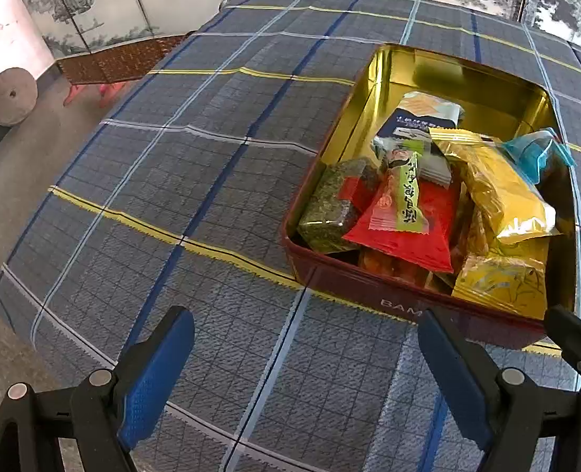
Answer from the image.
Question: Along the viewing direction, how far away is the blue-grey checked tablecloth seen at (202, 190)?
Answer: 26.3 centimetres.

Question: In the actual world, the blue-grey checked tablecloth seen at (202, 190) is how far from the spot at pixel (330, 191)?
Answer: 11.7 centimetres.

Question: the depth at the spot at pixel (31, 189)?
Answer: 132.9 centimetres.

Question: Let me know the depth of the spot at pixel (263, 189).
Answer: 25.2 centimetres.

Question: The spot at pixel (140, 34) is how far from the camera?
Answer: 120.5 centimetres.

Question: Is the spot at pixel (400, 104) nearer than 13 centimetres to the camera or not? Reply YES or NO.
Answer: NO.

